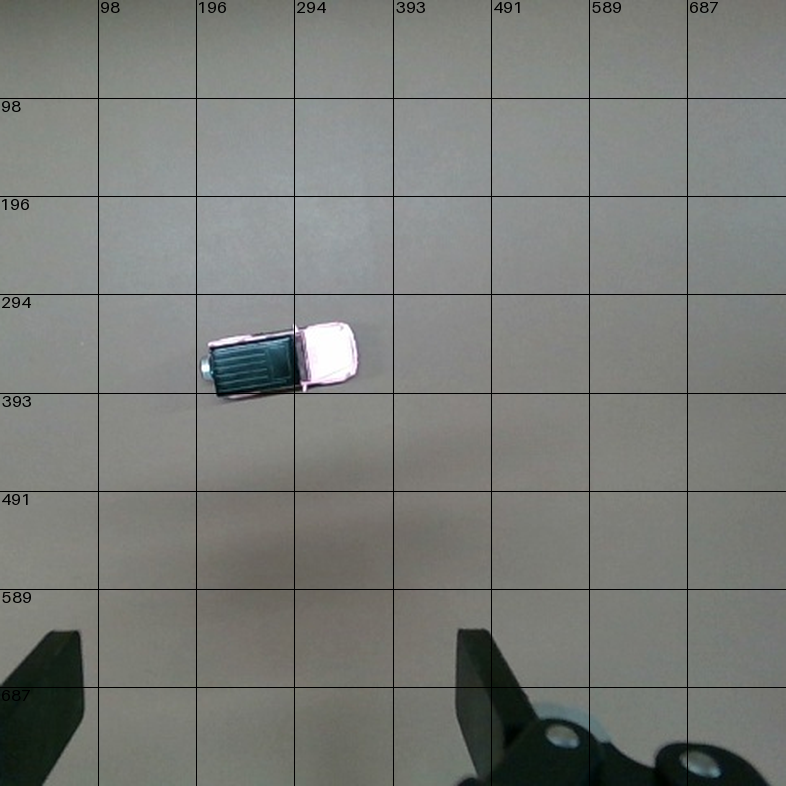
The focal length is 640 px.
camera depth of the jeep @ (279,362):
53.4 centimeters.
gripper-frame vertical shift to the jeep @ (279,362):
6.1 centimeters up.
